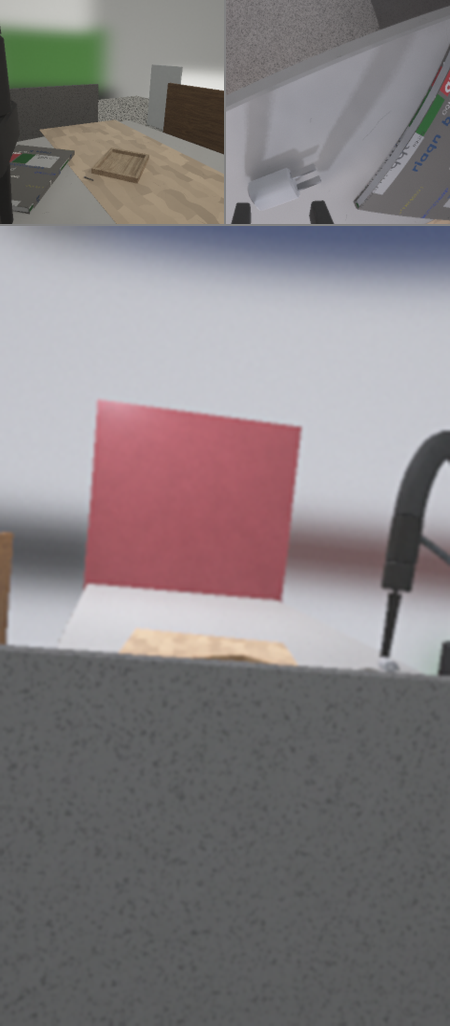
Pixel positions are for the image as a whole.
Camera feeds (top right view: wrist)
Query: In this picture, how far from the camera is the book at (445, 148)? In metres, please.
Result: 0.187
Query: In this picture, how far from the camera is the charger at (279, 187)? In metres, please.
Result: 0.137
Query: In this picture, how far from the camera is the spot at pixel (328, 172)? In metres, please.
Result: 0.167
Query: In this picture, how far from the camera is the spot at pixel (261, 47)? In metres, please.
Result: 0.959
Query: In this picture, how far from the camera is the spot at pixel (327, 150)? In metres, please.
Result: 0.158
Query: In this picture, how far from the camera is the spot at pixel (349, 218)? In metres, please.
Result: 0.204
